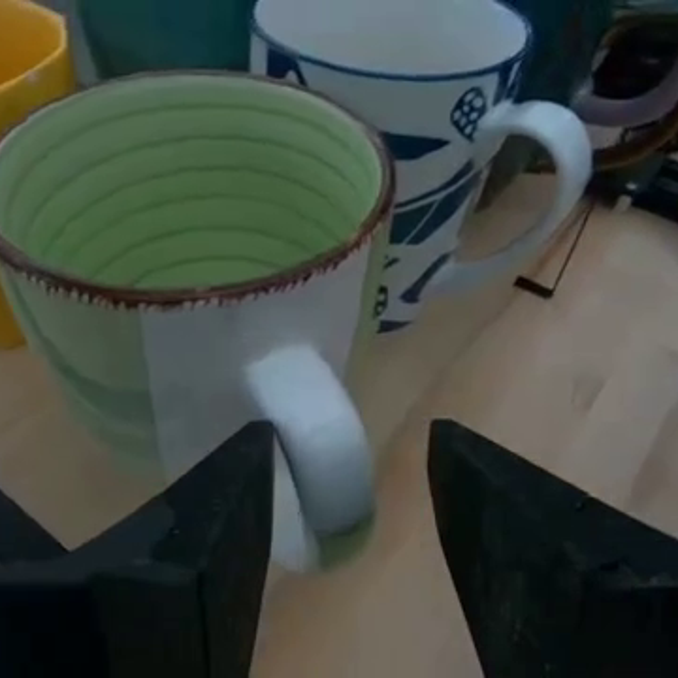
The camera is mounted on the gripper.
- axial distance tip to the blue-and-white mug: 70 mm
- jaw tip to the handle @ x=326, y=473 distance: 7 mm
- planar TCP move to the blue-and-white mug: 22 mm to the right; 67 mm up
